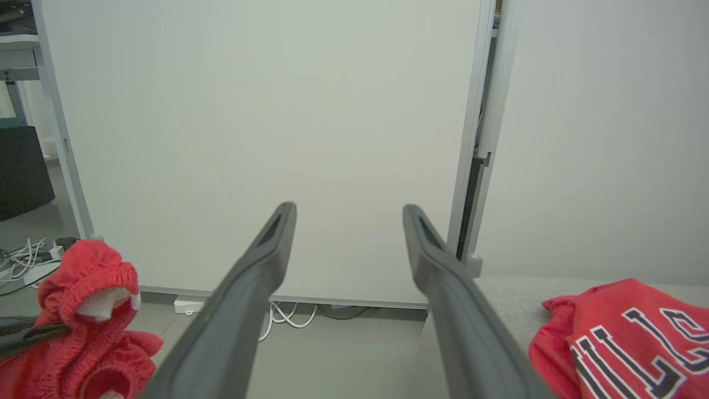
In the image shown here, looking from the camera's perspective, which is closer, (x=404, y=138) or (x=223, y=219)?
(x=404, y=138)

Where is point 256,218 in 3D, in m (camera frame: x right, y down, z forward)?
(-0.245, 0.051, 0.695)

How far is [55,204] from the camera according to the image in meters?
1.624

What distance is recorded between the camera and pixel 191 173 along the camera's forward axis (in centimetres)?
66.3

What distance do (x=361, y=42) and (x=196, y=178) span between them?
1.636 feet

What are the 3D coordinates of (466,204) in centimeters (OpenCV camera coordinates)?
(28.4, 1.4, 67.0)

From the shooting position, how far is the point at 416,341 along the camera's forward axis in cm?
73.3

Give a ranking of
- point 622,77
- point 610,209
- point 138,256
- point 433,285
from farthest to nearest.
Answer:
point 138,256
point 610,209
point 622,77
point 433,285

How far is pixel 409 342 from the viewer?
2.392 feet

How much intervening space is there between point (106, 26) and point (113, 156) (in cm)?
29.6

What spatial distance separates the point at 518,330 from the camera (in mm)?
312

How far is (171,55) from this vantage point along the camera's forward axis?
575 mm

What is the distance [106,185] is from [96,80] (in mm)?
263

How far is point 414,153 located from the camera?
620mm

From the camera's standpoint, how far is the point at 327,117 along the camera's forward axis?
1.976ft

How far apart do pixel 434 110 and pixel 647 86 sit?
444mm

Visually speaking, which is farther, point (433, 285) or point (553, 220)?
point (553, 220)

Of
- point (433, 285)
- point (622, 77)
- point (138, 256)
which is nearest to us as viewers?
point (433, 285)

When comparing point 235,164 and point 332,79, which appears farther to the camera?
point 235,164

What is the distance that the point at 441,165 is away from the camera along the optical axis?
0.625 meters

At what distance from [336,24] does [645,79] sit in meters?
0.648

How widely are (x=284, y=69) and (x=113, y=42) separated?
1.283 ft

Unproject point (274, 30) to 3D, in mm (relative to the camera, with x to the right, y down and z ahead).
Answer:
(-159, -345, 550)
